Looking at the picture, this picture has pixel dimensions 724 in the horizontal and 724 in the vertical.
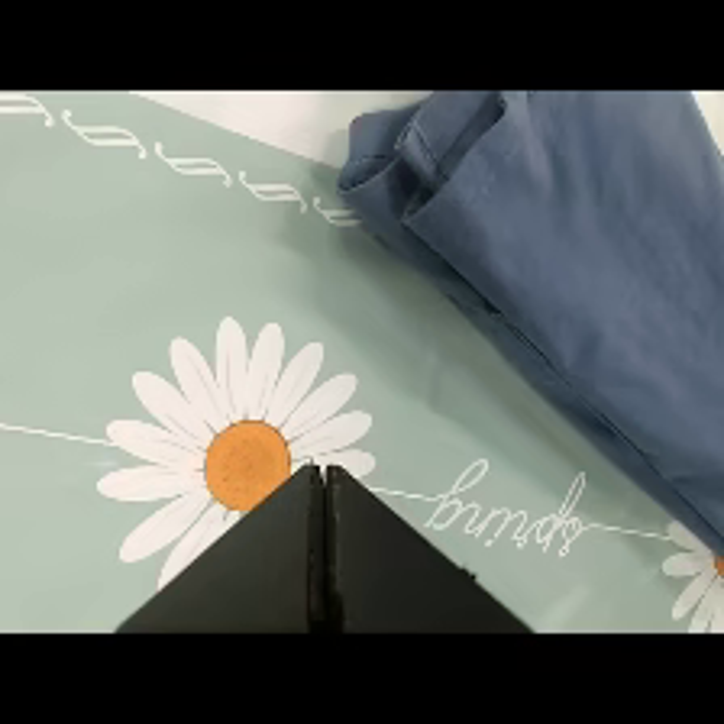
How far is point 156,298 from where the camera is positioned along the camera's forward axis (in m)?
0.300

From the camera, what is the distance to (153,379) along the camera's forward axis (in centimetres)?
30.0

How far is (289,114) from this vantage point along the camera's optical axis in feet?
1.059

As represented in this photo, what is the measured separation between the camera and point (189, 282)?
30.6 cm

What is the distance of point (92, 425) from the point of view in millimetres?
290

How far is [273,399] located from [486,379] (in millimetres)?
109

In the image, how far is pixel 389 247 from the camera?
345 mm

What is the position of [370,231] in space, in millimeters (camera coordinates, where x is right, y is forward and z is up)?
(14, 341, 63)

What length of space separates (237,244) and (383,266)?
0.223ft

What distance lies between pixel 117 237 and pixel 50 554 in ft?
0.395

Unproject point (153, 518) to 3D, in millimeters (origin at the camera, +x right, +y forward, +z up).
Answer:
(-71, 301, -56)

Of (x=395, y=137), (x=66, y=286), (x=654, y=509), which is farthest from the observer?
(x=654, y=509)

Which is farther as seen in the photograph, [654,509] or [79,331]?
[654,509]

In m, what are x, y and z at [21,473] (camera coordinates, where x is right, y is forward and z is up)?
(-0.114, 0.280, -0.036)

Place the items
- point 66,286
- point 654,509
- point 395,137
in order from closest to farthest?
point 66,286
point 395,137
point 654,509

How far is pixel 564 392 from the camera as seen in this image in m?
0.382

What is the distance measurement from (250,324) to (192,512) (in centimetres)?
7.9

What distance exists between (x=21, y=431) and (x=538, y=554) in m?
0.249

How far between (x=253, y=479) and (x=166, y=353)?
0.207ft

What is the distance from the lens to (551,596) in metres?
0.391

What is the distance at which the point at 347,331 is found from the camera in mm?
337

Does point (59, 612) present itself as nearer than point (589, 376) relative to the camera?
Yes

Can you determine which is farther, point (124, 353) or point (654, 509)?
point (654, 509)
